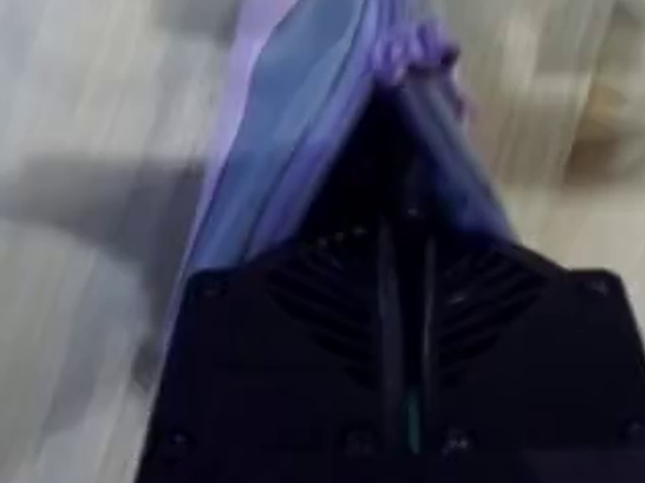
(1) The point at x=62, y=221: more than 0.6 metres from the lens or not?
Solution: no
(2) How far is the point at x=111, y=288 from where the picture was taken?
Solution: approximately 0.274 metres
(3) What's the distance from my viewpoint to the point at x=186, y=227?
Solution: approximately 0.275 metres
